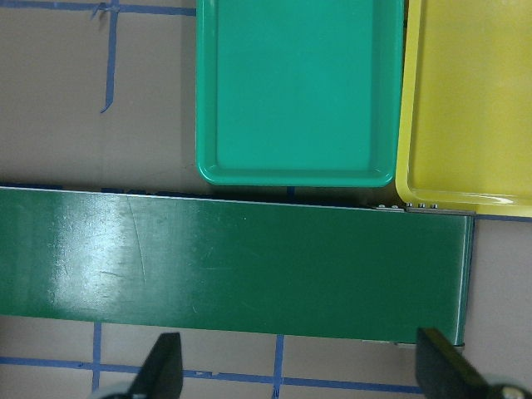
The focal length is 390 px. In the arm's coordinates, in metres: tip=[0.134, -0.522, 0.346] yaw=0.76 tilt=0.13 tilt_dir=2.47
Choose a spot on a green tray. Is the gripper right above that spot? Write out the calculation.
Green tray: at (298, 82)
Where the gripper would land: (284, 254)
Gap right in the picture ~ 0.024 m
Gap up in the picture ~ 0.214 m
Picture right, in the arm's axes = (cos(yaw), sin(yaw)) = (cos(0.76), sin(0.76)) = (0.725, 0.689)
Picture up, in the arm's axes = (-sin(yaw), cos(yaw)) = (-0.689, 0.725)
Move = gap right * picture right + gap up * picture up = 0.024 * (0.725, 0.689) + 0.214 * (-0.689, 0.725) = (-0.130, 0.172) m
Goal = tip + move = (0.134, -0.522) + (-0.130, 0.172) = (0.004, -0.350) m
Length of the move = sqrt((-0.130)**2 + 0.172**2) = 0.216 m
Lined up (within 0.02 m)? 0.216 >= 0.02, so no
